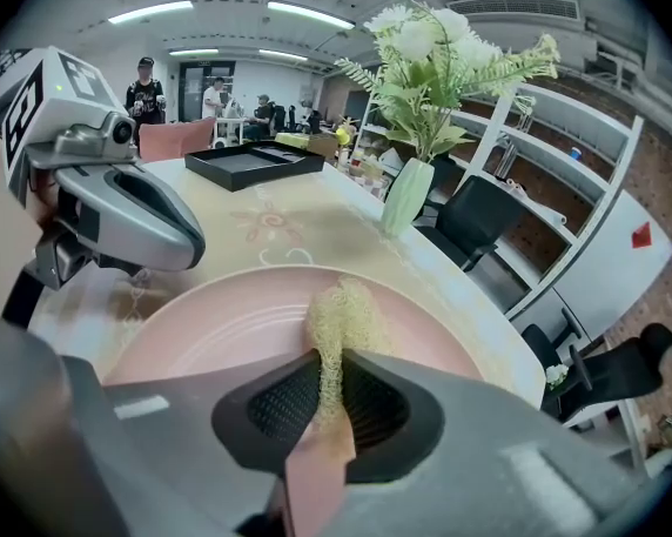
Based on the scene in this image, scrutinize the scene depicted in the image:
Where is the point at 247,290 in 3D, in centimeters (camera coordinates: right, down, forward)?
(-6.7, 1.7, 12.5)

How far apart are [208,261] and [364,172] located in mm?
1170

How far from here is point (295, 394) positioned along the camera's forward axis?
7.4 centimetres

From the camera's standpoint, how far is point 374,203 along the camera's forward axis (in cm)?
37.8

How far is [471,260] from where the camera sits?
0.84 m

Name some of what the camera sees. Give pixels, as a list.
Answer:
- people (150, 85)

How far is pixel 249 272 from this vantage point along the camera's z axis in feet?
0.41

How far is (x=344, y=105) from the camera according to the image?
2.99m

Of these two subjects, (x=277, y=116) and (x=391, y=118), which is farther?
(x=277, y=116)

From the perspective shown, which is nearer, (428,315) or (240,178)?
(428,315)

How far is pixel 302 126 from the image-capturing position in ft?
11.84

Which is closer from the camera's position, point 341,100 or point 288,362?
point 288,362

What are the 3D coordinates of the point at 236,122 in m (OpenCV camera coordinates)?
(-1.993, -2.916, 2.627)

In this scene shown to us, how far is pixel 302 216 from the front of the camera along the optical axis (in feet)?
0.87

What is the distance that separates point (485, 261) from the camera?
5.066ft

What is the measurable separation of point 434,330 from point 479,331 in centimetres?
11.7

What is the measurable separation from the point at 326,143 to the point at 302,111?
4.71 m

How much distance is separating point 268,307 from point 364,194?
372mm
